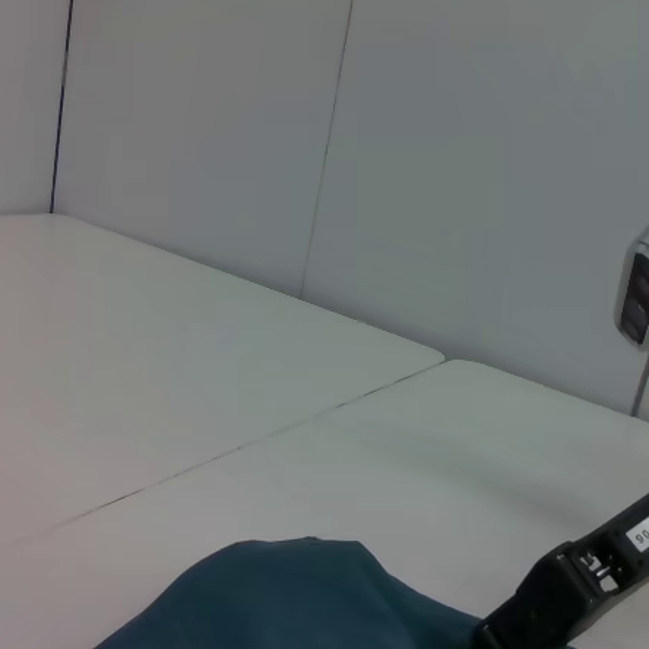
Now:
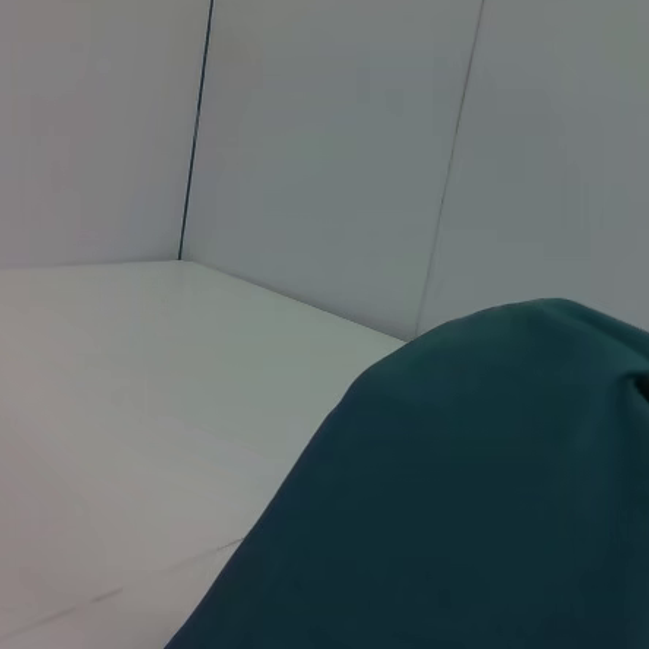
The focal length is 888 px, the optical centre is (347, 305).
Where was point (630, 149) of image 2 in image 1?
[512, 97]
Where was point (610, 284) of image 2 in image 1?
[493, 234]
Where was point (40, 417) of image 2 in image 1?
out of view
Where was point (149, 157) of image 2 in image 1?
[14, 102]
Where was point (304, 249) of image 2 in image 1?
[185, 201]
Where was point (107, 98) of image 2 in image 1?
out of view
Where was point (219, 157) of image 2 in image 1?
[92, 103]
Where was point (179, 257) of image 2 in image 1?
[50, 210]
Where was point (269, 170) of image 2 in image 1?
[146, 117]
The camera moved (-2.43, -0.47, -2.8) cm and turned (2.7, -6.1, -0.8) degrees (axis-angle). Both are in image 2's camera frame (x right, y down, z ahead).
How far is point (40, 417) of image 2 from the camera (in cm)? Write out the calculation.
Same point in image 1: out of view, so can't triangulate
Depth ≈ 65.4 cm
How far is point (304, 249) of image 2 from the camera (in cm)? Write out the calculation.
Same point in image 1: (185, 201)
Lens distortion: small
Without the rotation = (185, 201) rotated by (-2.7, 6.1, 0.8) degrees = (283, 243)
Disparity in x = 283 - 304 = -21 px
Pixels from centre = 283 - 347 = -64 px
Depth = (focal length × move right - pixels from centre × move ahead) / disparity = (888 × (-2.43) - (-64) × (-2.8)) / (-21) = (-2157.84 - 179.2) / (-21) = -2337.04 / (-21) = 111.3 cm
